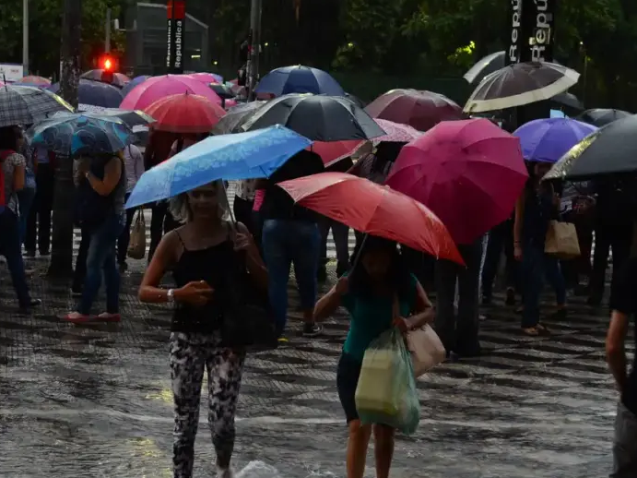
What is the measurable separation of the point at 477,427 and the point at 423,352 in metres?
2.42

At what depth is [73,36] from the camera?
1744 centimetres

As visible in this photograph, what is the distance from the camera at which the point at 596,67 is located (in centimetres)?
5435

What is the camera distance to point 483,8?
4583cm

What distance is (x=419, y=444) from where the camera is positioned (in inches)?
361

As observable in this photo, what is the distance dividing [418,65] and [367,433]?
63382mm

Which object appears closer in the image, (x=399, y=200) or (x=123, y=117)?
(x=399, y=200)

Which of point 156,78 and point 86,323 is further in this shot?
point 156,78

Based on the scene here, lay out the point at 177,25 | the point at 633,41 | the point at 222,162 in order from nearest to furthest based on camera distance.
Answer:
1. the point at 222,162
2. the point at 177,25
3. the point at 633,41

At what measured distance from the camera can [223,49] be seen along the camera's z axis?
73379mm

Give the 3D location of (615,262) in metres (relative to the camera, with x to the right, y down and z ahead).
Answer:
(3.10, 0.25, 15.72)

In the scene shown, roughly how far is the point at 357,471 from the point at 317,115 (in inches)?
236

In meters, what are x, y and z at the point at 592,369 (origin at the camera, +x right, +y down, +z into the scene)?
(2.21, 1.05, 12.18)

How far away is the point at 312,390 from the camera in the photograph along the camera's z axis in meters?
10.8

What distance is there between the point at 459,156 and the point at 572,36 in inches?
1324

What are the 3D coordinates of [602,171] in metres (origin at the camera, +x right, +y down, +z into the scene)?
(1.25, -0.30, 6.61)

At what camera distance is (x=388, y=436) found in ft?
24.5

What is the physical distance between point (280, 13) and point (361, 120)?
147ft

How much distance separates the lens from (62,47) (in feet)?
58.8

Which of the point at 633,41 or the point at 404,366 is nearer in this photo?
the point at 404,366

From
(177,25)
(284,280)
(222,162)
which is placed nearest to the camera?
(222,162)

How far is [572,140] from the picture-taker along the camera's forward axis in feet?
48.4

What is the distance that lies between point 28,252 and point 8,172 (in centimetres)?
493
